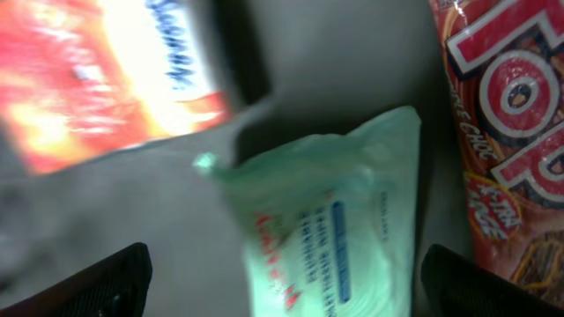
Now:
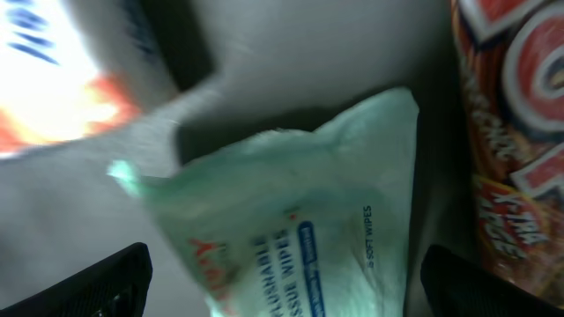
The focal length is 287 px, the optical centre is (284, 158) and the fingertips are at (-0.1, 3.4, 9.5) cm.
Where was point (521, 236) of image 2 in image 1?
[502, 221]
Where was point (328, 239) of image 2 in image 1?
[354, 217]
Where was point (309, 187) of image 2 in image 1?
[342, 176]
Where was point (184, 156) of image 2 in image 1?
[242, 153]
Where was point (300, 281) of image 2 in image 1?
[332, 250]
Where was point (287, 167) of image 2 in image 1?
[326, 161]
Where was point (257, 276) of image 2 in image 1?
[300, 243]
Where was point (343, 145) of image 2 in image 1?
[367, 146]
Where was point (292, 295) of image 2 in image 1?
[325, 262]
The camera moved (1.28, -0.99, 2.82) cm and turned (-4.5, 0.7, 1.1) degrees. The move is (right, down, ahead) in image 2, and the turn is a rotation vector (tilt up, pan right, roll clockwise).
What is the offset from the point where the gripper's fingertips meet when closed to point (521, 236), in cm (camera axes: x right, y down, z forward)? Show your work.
In image 1: (502, 221)
Lens distortion: small
Without the rotation = (502, 221) rotated by (4.5, -0.7, -1.1) degrees = (495, 193)
Parallax in y = 193 - 236 = -43 px
Pixels from centre = 193 - 158 = 35 px
Depth = (focal length * move down - pixels from centre * move ahead) / parallax = (287 * (-0.99) - 35 * 2.82) / (-43) = (-284.13 - 98.7) / (-43) = -382.83 / (-43) = 8.9 cm
Right of the camera = (x - centre x) * depth / focal length = (521 - 284) * 8.9 / 287 = 7.3 cm
Down from the camera = (y - centre y) * depth / focal length = (236 - 158) * 8.9 / 287 = 2.4 cm
Offset = (right, down, depth) - fingertips = (7.3, 2.4, 8.9) - (-0.1, 3.4, 9.5) = (7.4, -1.0, -0.6) cm
If I closed now, would that point be between the fingertips? no
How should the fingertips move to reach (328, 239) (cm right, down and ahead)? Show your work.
In image 1: (354, 217)
Lens distortion: small
Without the rotation = (354, 217) rotated by (4.5, -0.7, -1.1) degrees = (350, 192)
Parallax in y = 192 - 239 = -47 px
Pixels from centre = 192 - 158 = 34 px
Depth = (focal length * move down - pixels from centre * move ahead) / parallax = (287 * (-0.99) - 34 * 2.82) / (-47) = (-284.13 - 95.88) / (-47) = -380.01 / (-47) = 8.1 cm
Right of the camera = (x - centre x) * depth / focal length = (328 - 284) * 8.1 / 287 = 1.2 cm
Down from the camera = (y - centre y) * depth / focal length = (239 - 158) * 8.1 / 287 = 2.3 cm
Offset = (right, down, depth) - fingertips = (1.2, 2.3, 8.1) - (-0.1, 3.4, 9.5) = (1.3, -1.1, -1.4) cm
If I closed now, would that point be between the fingertips? maybe
